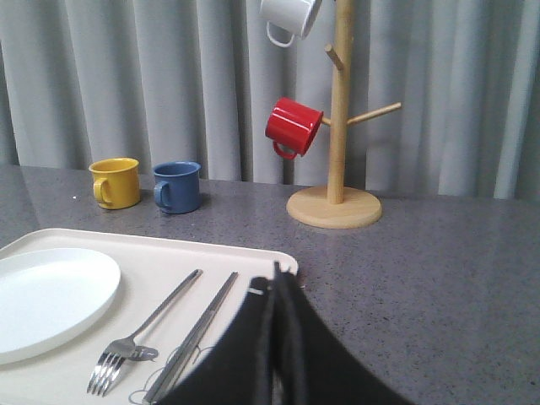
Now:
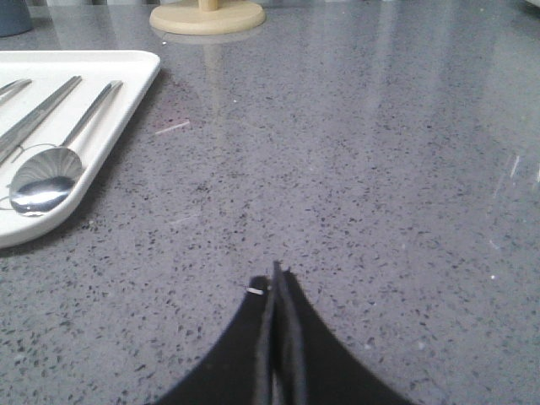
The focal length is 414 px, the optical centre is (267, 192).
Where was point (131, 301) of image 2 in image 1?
out of view
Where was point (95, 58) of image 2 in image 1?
[248, 254]
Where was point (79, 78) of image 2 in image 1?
[237, 274]
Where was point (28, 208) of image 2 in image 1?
out of view
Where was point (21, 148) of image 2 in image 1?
[198, 349]
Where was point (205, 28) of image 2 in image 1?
[332, 223]
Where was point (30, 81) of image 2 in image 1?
[202, 272]
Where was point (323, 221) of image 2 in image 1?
out of view
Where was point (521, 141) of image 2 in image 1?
out of view
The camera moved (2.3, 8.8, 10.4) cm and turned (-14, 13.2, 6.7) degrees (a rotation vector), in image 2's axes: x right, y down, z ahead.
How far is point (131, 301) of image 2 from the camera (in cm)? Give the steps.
Same point in image 1: out of view, so can't triangulate
Depth by eye ~ 17.3 cm
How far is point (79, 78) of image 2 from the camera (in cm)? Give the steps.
Same point in image 1: (237, 274)
Lens distortion: small
Without the rotation = (237, 274) rotated by (14, -13.2, -6.7) degrees = (143, 182)
Parallax in y = 182 - 78 = 104 px
Pixels from centre = 182 - 192 = -10 px
Depth = (focal length * move down - pixels from centre * move ahead) / parallax = (414 * 8.8 - (-10) * 10.4) / 104 = (3643.2 - (-104)) / 104 = 3747.2 / 104 = 36.0 cm
